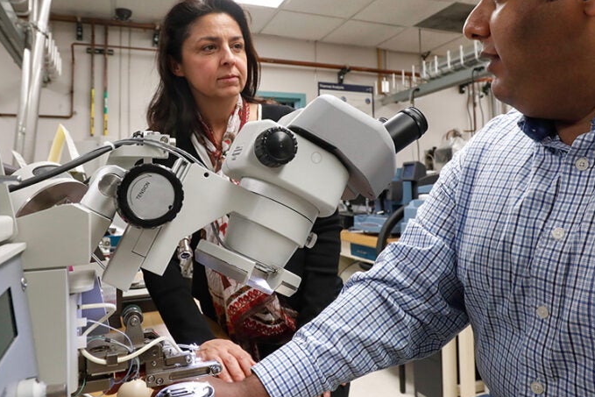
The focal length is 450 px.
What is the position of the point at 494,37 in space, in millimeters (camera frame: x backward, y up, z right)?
(-829, 284, 345)

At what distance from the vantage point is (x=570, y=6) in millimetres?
774

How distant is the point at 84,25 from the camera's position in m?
3.72

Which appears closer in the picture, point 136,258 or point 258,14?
point 136,258

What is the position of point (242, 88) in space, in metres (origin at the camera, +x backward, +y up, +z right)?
(-1.28, 0.31, -0.16)

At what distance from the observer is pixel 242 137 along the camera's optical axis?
0.54m

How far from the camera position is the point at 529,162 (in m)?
0.91

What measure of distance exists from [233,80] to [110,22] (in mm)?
3133

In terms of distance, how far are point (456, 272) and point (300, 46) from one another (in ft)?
13.2

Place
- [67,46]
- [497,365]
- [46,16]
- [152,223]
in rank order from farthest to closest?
[67,46] > [46,16] > [497,365] > [152,223]

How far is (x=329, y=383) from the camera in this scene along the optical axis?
826 mm

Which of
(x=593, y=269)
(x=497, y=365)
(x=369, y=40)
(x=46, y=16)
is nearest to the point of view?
(x=593, y=269)

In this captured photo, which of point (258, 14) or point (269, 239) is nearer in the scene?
point (269, 239)

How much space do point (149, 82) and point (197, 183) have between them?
3.77 metres

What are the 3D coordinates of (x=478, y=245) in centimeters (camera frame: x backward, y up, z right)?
(-90, -9, 35)

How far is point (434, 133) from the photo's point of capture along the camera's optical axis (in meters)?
5.40

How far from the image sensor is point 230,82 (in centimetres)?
120

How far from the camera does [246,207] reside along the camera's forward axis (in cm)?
54

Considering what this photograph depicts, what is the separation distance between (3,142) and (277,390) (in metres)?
3.71

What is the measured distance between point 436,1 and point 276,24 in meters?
1.37

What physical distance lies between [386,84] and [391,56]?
0.43 meters

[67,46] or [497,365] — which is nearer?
[497,365]

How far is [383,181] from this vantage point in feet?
1.84
